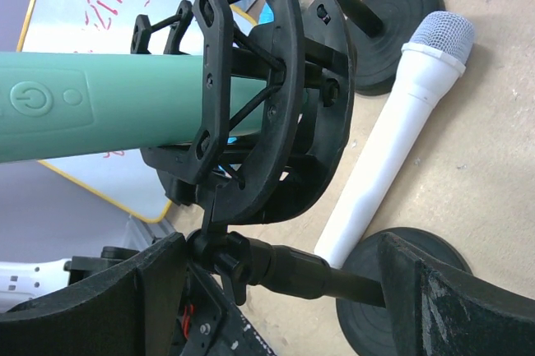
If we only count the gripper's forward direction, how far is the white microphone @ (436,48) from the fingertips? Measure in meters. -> About 0.159 m.
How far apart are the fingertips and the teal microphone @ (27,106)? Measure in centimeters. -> About 9.7 cm.
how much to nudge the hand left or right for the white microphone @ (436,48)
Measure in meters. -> 0.106 m to the right.
